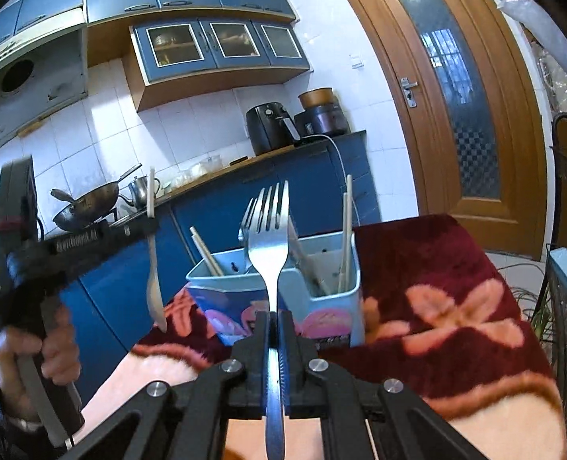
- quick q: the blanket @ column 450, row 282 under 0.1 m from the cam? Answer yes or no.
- No
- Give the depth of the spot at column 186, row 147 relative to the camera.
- 1.244 m
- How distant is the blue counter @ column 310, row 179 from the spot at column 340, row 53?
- 0.934 m
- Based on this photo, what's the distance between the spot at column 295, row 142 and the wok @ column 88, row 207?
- 1.002 m
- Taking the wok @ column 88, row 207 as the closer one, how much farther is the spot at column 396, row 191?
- 0.804 m
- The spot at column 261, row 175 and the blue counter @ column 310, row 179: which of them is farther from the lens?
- The blue counter @ column 310, row 179
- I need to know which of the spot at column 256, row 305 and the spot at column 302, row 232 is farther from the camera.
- The spot at column 302, row 232
